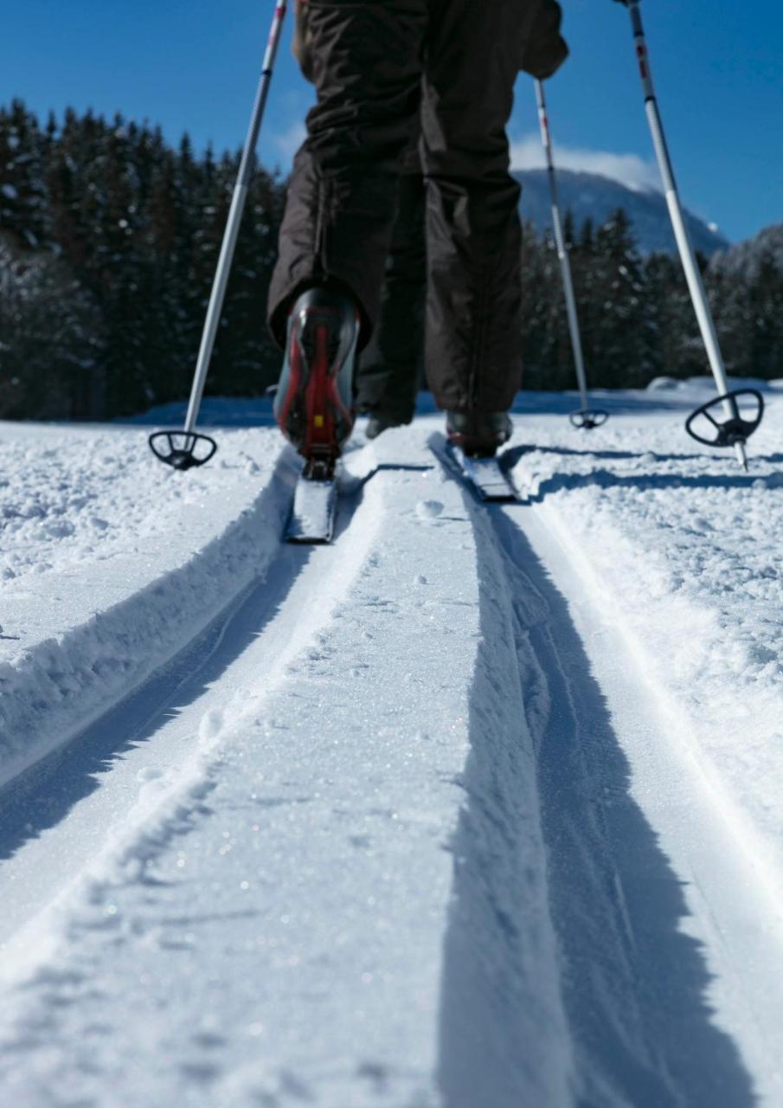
> Is it the silver ski pole shaft at pixel x=562, y=246 or the black ski boot at pixel x=319, y=378 that's closer to the camera? Format: JSON
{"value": "black ski boot"}
> Can you tell how far the ski pole basket at pixel x=730, y=419 is from the camera? Use feet. Format: JSON
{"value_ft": 6.1}
> What's the z-distance of the point at x=243, y=947 from the camera? Use feet. Format: JSON
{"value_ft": 2.9}
> Between the silver ski pole shaft at pixel x=562, y=246 and the black ski boot at pixel x=319, y=378, what's the distance? Use feet. Format: JSON
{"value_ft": 5.1}
> Guess how far the point at x=576, y=893 is from the lens. Use feet. Format: JSON
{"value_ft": 3.2}
> Can you tell how far the point at x=381, y=197 is from the camera? Use feet. Format: JSON
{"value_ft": 5.6}
> Given 5.2 ft, is the point at x=408, y=929 nearer the camera than that? Format: JSON
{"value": true}
